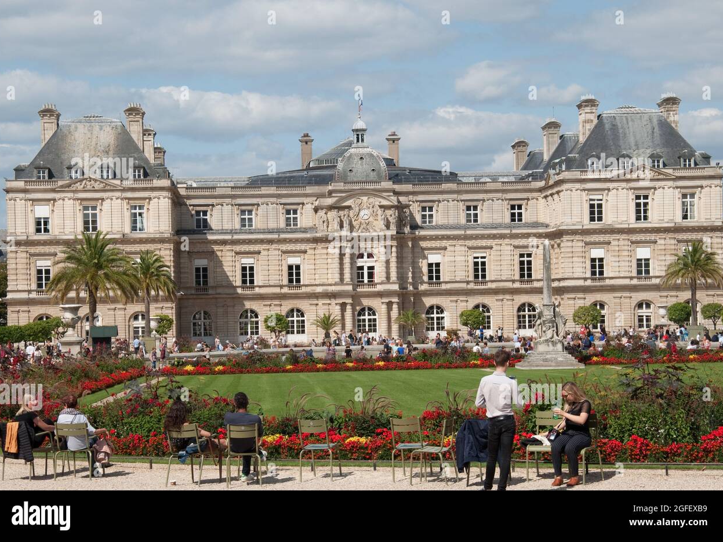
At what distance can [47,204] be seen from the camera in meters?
68.6

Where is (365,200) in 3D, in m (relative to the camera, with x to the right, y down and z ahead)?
(0.29, -5.08, 71.31)

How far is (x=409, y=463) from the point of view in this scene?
19580mm

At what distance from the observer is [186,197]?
75847mm

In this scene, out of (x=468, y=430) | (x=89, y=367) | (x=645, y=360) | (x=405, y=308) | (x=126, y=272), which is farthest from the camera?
(x=405, y=308)

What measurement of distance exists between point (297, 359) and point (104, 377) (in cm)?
1129

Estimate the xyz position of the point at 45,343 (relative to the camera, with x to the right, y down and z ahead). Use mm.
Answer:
(-19149, 4392, 59679)

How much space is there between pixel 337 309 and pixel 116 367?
1200 inches

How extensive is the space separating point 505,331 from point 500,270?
466 centimetres

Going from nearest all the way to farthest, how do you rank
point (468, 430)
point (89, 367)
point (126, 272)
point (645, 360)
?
1. point (468, 430)
2. point (645, 360)
3. point (89, 367)
4. point (126, 272)

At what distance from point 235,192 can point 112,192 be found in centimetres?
1092

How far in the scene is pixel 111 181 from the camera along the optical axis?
225 feet

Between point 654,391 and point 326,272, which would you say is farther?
point 326,272

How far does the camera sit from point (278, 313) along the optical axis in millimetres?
71863

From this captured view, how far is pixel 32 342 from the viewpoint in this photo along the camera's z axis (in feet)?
182

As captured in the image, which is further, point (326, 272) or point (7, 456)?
point (326, 272)

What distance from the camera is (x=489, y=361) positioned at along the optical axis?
4570 centimetres

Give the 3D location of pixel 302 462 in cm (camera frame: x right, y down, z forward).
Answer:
(-118, 384, 1979)

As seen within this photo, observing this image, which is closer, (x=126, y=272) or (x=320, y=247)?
(x=126, y=272)

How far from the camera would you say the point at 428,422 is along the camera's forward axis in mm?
21003

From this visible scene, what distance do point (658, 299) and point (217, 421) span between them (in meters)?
55.5

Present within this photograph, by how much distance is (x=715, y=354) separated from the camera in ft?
151

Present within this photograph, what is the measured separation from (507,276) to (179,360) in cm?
3390
